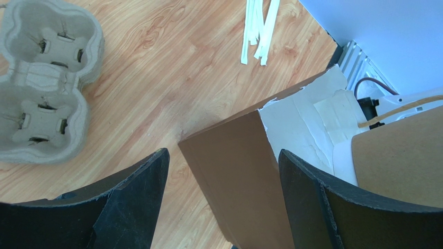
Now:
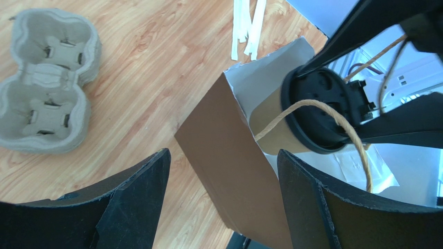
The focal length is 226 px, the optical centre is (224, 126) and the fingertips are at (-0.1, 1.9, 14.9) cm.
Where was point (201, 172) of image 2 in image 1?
[204, 184]
